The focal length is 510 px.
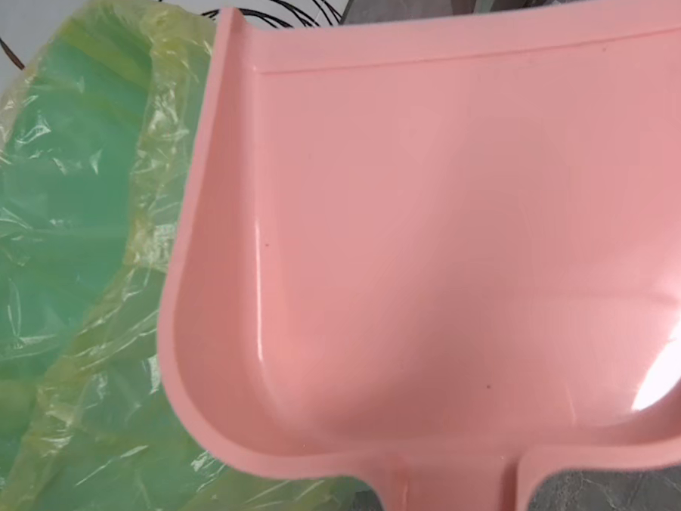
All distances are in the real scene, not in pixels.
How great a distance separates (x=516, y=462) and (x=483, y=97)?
3.87 inches

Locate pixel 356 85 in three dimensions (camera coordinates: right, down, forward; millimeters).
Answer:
(7, -47, 160)

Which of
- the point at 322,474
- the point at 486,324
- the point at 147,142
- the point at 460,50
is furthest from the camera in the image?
the point at 147,142

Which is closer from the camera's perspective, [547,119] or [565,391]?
[565,391]

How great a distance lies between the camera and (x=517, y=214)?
0.13 metres

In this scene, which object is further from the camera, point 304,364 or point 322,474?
point 304,364

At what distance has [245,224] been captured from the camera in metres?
0.15

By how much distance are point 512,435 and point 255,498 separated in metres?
0.13

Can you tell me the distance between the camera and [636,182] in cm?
12.0

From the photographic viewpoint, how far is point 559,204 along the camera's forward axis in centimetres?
12.7

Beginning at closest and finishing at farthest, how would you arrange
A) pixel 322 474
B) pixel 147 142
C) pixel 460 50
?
pixel 322 474 < pixel 460 50 < pixel 147 142

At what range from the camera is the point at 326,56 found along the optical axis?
0.17 meters

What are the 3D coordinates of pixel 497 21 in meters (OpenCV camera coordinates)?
(0.047, -0.064, 0.150)

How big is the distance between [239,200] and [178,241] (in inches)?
0.99

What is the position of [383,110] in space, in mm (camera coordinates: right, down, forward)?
(14, -39, 154)

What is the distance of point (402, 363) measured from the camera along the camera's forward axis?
13.1 cm

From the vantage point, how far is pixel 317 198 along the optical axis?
153 millimetres

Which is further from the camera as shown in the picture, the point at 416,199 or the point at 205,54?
the point at 205,54

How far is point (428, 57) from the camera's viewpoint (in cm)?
15.5

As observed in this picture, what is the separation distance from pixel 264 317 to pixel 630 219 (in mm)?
101

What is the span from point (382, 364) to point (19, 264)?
294mm

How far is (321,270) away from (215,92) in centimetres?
5.4

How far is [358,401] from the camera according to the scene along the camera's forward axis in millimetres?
132
